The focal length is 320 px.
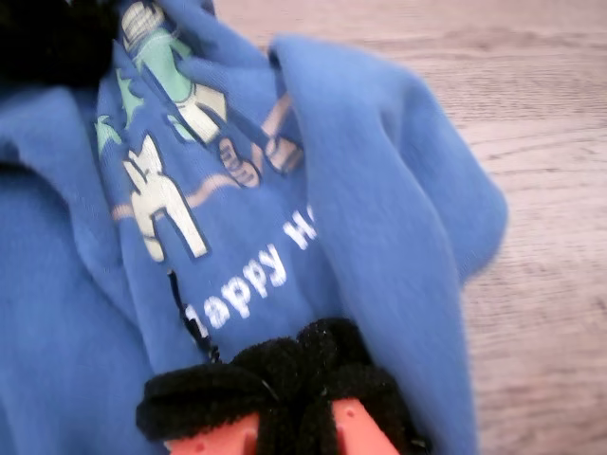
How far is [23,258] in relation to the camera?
117 mm

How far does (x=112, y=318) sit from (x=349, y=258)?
85mm

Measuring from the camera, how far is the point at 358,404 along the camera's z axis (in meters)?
0.079

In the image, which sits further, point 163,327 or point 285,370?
point 163,327

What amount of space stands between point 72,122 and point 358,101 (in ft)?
0.355

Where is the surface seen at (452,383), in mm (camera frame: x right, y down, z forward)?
(47, 42, 85)

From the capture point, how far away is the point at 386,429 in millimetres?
76

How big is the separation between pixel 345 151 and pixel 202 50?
75 millimetres

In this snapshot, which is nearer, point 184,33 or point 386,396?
point 386,396

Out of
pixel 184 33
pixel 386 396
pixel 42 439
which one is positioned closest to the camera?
pixel 386 396

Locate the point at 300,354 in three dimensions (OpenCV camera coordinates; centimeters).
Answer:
(0.6, 3.5, 8.7)

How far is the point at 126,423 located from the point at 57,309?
0.046m

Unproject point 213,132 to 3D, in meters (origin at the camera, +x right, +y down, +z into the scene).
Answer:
(-0.024, -0.036, 0.122)

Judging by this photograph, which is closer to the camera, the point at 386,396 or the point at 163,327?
the point at 386,396

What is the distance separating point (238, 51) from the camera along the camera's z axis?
0.405ft

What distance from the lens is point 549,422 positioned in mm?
106

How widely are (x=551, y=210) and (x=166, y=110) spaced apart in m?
0.160

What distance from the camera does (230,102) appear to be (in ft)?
0.394

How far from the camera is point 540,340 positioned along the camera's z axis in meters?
0.115

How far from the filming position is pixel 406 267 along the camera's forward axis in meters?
0.090

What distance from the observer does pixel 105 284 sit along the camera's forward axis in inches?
4.41

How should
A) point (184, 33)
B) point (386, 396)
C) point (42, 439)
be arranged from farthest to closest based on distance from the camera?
point (184, 33), point (42, 439), point (386, 396)

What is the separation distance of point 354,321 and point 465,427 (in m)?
0.038
